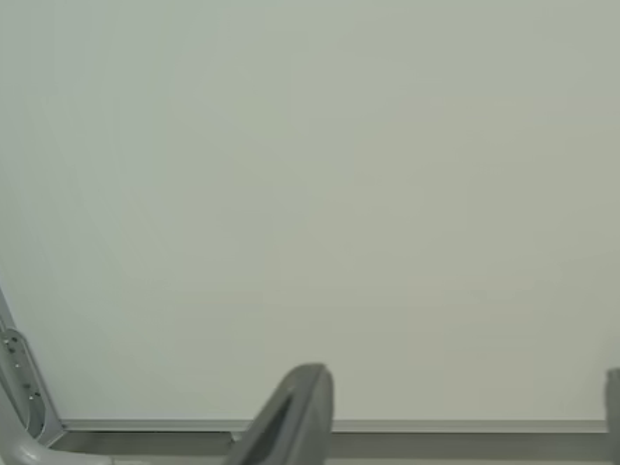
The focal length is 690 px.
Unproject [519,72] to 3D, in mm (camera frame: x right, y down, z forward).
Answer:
(226, -174, 742)

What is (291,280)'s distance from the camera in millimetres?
915

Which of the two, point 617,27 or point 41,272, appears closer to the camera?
point 617,27

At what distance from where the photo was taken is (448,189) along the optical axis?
2.645 ft

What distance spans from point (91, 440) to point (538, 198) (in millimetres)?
810

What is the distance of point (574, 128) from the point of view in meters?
0.74

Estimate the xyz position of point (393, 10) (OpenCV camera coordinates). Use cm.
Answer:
(9.2, -23.7, 77.0)

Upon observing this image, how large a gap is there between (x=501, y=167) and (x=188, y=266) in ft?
1.44

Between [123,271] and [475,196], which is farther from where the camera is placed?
[123,271]

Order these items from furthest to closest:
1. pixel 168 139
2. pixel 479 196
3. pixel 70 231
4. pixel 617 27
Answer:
pixel 70 231 → pixel 168 139 → pixel 479 196 → pixel 617 27

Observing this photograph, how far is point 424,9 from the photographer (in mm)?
760

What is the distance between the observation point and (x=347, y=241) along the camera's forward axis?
2.860ft

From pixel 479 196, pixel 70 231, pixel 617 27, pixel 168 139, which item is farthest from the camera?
pixel 70 231

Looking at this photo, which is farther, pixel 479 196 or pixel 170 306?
pixel 170 306

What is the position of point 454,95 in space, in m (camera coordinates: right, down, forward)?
(0.160, -0.151, 0.774)

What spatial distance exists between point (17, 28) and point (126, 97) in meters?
0.15

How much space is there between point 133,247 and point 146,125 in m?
0.17

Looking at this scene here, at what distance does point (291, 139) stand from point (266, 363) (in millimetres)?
316

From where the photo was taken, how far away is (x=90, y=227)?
996mm

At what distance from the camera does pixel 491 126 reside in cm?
76.9

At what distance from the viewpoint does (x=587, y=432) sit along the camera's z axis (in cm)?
83.2

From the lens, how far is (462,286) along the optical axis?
32.88 inches

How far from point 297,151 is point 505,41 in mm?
274
